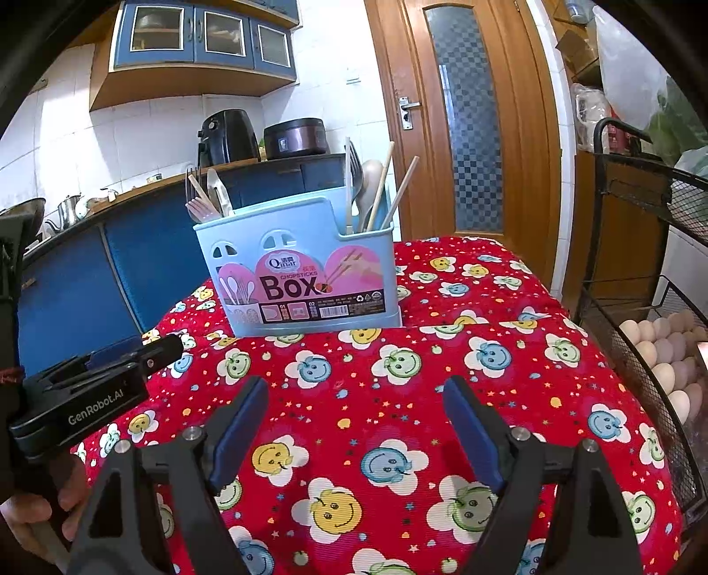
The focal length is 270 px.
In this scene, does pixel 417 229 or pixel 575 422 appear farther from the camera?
pixel 417 229

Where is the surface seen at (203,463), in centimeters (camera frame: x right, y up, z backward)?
(-4.4, -4.5, -6.0)

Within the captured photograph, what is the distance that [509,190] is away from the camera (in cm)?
107.6

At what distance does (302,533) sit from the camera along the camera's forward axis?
0.347 feet

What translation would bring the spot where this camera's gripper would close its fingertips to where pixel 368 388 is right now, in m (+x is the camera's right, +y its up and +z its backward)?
(0.009, -0.024, -0.067)

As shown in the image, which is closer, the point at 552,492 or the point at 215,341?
the point at 552,492

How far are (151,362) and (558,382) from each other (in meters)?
0.276

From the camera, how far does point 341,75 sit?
3.483 feet

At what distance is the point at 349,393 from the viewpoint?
195 millimetres

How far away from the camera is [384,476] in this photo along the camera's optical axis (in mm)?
132

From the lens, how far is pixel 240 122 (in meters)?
0.864

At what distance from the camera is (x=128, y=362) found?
0.108 m

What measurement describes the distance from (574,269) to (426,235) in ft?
2.563

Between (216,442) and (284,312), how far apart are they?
0.194 metres

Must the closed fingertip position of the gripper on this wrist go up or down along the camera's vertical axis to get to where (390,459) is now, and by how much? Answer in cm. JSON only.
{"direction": "down", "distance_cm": 5.4}

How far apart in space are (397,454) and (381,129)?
1.442 meters

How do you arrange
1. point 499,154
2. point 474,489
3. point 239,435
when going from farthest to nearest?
point 499,154
point 474,489
point 239,435

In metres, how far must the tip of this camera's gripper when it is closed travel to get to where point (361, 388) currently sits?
0.073

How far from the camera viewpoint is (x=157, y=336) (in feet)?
1.021

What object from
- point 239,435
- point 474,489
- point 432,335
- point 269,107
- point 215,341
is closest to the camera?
point 239,435

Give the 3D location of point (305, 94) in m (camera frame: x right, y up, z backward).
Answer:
(-0.284, 1.218, -1.187)

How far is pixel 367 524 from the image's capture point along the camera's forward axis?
0.352 feet

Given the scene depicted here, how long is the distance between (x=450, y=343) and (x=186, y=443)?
19.8 centimetres

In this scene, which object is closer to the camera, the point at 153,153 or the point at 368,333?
the point at 368,333

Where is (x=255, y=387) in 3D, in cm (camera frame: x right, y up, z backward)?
(-3.9, -3.2, -9.9)

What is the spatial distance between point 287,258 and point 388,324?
113mm

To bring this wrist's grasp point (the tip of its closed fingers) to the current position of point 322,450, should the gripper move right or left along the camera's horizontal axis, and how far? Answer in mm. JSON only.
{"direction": "left", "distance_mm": 22}
